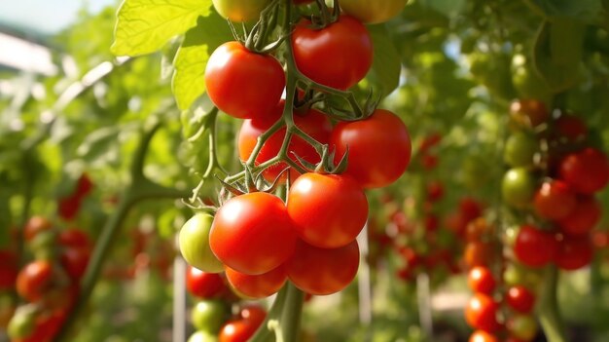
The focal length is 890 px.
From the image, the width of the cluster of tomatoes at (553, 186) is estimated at 11 centimeters.
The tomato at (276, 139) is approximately 6 centimeters in width.
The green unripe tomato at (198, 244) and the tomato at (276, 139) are 9 centimeters apart.
